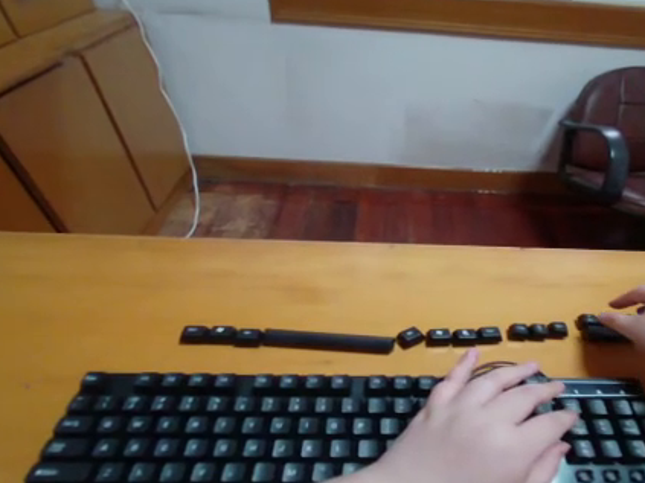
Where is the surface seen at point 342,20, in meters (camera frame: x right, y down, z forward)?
(0.072, -0.885, 1.492)

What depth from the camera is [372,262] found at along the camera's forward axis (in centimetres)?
52.6

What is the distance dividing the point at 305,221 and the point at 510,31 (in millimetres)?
1067

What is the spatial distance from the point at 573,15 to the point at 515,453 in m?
1.654

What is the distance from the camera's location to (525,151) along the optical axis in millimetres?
1739

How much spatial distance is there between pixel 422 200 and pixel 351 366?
5.131ft

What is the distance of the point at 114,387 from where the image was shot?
38.1 centimetres

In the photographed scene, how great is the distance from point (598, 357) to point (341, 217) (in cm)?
143.1

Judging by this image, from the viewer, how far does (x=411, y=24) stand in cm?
146.1

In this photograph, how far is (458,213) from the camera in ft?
5.860

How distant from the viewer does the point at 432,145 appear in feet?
6.047

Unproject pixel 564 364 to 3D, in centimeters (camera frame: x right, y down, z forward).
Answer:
(22.1, 15.1, 39.9)

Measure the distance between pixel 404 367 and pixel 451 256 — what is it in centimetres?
20.9

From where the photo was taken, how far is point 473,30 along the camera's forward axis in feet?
4.729

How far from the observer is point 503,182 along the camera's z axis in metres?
1.864

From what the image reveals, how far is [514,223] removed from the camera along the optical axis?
1.731 metres

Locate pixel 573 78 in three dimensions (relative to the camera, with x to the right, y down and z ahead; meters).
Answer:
(0.854, -0.741, 1.531)
